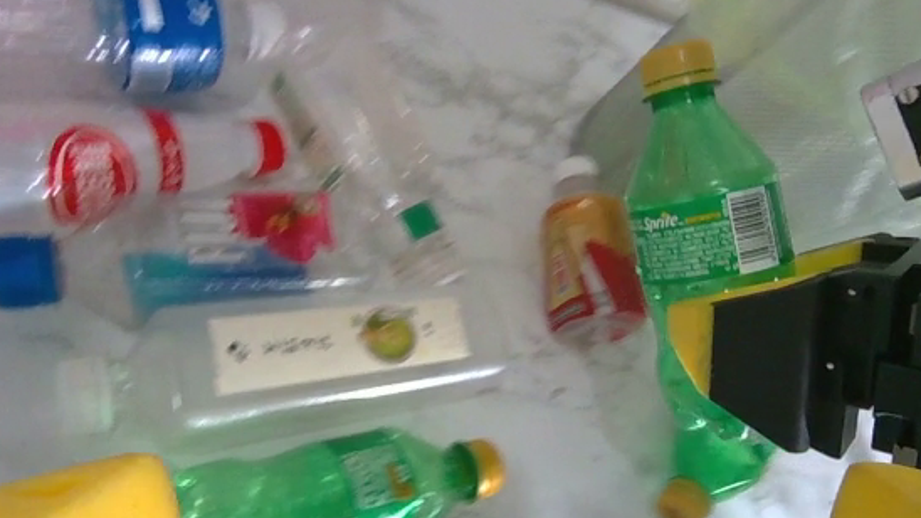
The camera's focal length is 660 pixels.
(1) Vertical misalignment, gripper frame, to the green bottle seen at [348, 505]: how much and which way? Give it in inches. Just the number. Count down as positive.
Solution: 5.6
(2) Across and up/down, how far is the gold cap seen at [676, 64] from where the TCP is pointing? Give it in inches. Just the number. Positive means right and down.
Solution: [2.6, -0.9]
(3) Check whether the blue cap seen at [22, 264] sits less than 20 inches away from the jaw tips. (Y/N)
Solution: Y
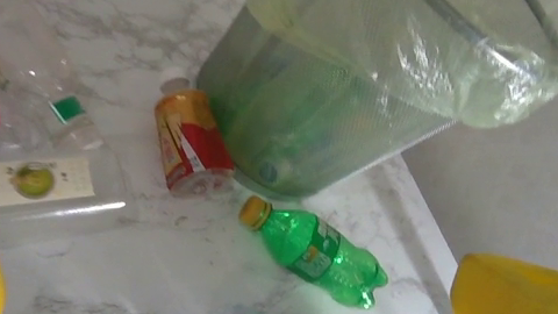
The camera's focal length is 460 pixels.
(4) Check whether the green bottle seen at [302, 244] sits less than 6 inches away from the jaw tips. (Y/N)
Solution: N
